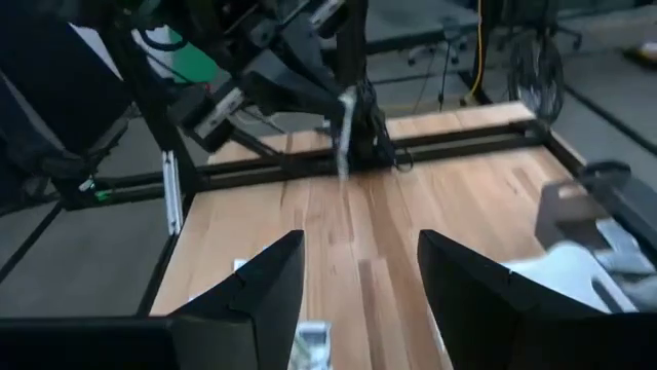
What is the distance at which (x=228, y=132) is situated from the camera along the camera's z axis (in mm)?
277

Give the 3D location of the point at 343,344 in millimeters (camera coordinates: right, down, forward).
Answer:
(11, 202, 418)

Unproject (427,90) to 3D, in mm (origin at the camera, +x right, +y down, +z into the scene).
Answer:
(763, -773, 2735)

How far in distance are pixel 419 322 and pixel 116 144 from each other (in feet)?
9.733

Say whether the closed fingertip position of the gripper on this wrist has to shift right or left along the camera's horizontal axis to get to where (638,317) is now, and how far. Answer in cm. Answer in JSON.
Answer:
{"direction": "right", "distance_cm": 2.4}

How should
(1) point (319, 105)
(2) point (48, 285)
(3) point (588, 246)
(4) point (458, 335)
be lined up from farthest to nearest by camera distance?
(2) point (48, 285) > (3) point (588, 246) > (1) point (319, 105) > (4) point (458, 335)

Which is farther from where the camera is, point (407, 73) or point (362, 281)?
point (407, 73)

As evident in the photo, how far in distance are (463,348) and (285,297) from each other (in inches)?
1.71

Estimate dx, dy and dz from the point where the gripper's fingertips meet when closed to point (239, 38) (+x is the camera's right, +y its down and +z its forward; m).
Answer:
(-0.083, -0.129, 0.141)

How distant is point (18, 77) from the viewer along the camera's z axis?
2005mm

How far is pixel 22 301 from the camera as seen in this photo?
148.8cm

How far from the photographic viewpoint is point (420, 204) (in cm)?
59.0

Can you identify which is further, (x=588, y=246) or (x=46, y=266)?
(x=46, y=266)

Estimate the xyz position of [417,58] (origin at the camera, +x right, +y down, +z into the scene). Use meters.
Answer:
(0.816, -1.255, 3.285)

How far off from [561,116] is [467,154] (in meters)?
2.009

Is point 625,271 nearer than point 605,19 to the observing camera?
Yes

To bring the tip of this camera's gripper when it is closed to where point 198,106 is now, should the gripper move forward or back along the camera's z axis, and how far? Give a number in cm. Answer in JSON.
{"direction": "forward", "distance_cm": 13.2}

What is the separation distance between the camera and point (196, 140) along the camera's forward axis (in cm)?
25.3

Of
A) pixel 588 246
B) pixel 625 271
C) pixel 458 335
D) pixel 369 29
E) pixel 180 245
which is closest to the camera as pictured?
pixel 458 335

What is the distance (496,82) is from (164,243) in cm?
272.1

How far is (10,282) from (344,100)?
7.023 ft

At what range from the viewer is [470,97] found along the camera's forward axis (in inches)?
100.16

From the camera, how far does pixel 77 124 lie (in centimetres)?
240.5

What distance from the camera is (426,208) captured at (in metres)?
0.582

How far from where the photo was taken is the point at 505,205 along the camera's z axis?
56.3 cm

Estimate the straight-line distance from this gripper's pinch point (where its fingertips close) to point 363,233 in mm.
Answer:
451

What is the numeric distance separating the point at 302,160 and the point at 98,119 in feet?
8.767
